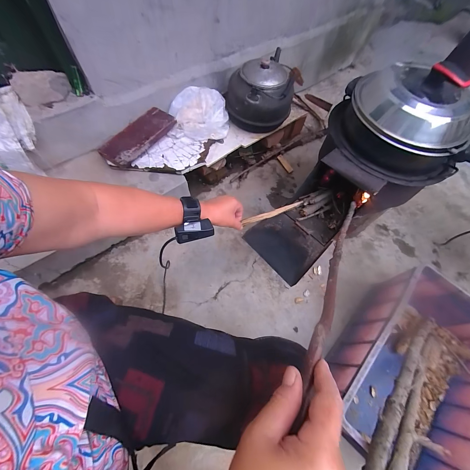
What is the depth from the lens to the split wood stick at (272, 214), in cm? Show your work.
Edges: (241, 224), (303, 203)
Actual size across the line of sight ≈ 18.6 cm
Size in pixels = √((303 − 241)² + (224 − 203)²) = 65 px
Focal length ≈ 220 px
Distance = focal length × actual size ÷ size in pixels = 220 × 18.6 ÷ 65 = 63.0 cm
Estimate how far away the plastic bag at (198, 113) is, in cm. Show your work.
Edges: (168, 113), (227, 113)
Actual size across the line of sight ≈ 23.1 cm
Size in pixels = 227 − 168 = 59 px
Distance = focal length × actual size ÷ size in pixels = 220 × 23.1 ÷ 59 = 86.1 cm
